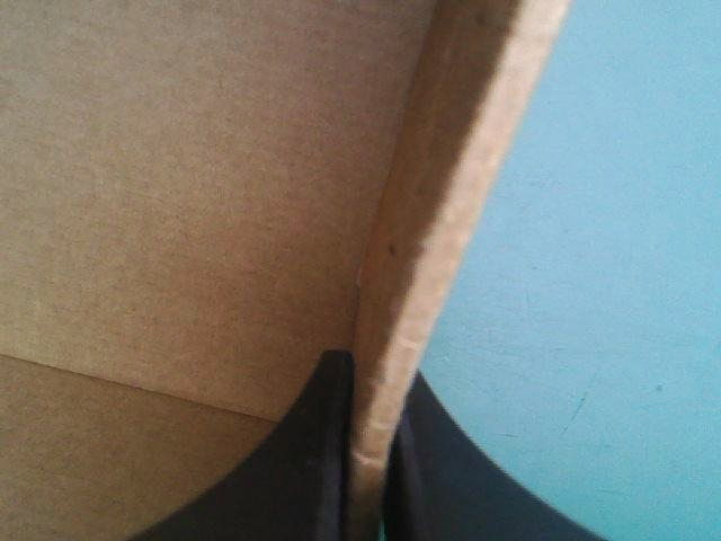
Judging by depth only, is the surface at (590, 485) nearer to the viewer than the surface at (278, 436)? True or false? false
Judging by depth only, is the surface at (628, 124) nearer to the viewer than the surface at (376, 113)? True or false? false
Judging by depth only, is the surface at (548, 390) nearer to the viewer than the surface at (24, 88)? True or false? false
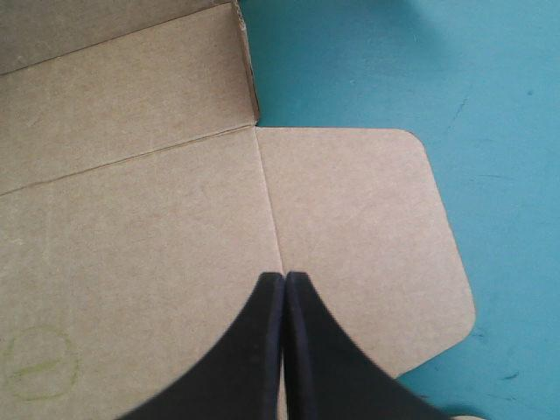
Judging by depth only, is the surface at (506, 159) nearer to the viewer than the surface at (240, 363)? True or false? false
